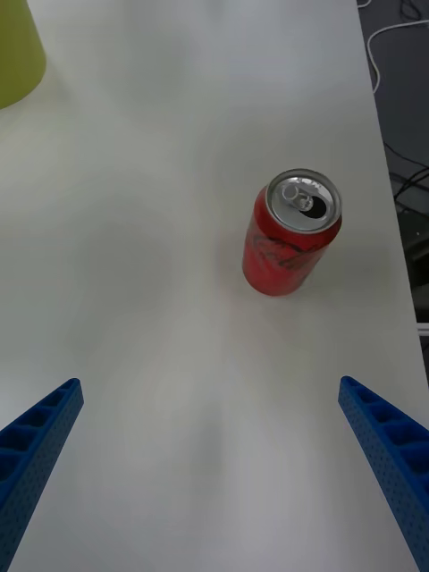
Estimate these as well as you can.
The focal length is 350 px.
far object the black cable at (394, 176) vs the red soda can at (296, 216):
The black cable
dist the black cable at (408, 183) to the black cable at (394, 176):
6 cm
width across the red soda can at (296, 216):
6 cm
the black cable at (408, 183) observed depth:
135 cm
